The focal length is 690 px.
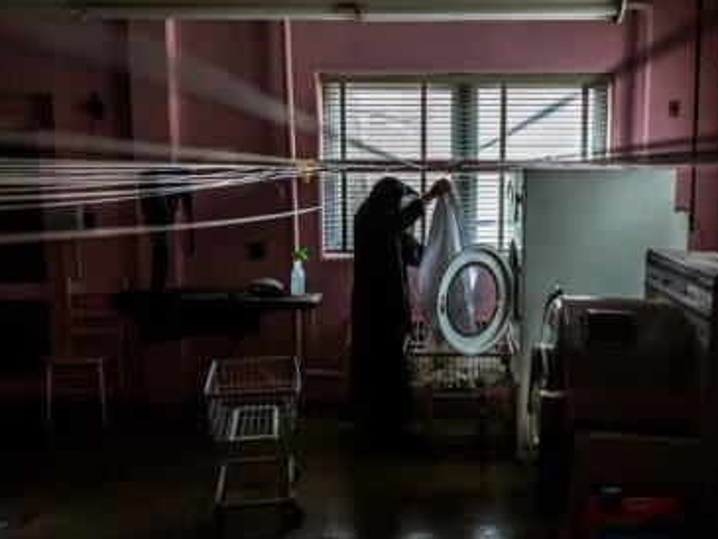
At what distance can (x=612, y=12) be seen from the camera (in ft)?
12.0

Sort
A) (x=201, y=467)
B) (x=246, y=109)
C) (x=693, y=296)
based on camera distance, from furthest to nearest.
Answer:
(x=246, y=109) → (x=201, y=467) → (x=693, y=296)

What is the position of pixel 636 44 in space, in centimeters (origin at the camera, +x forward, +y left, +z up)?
(450, -185, 150)

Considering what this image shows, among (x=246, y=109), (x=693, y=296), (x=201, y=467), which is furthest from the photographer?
(x=246, y=109)

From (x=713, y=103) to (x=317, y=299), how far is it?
293cm

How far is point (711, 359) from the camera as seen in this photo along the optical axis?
80.1 inches

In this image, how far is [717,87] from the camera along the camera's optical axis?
446 cm

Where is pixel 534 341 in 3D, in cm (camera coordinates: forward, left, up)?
(374, -96, -40)

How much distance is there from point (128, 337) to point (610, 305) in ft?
12.1

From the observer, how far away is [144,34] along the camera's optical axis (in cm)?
475

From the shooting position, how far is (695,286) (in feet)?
7.25

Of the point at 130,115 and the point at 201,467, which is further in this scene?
the point at 130,115

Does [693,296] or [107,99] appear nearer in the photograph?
[693,296]

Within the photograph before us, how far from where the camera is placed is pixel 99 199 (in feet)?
16.2

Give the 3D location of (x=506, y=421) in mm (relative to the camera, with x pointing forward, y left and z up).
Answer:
(4436, -962, -992)

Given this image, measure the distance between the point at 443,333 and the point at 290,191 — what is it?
155 cm

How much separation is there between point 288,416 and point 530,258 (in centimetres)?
151

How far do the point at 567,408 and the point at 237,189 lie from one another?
3.23m

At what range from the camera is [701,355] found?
6.99 ft

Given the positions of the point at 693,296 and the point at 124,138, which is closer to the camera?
the point at 693,296

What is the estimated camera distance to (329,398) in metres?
5.02

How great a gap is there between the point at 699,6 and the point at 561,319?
9.93 ft

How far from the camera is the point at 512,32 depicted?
180 inches
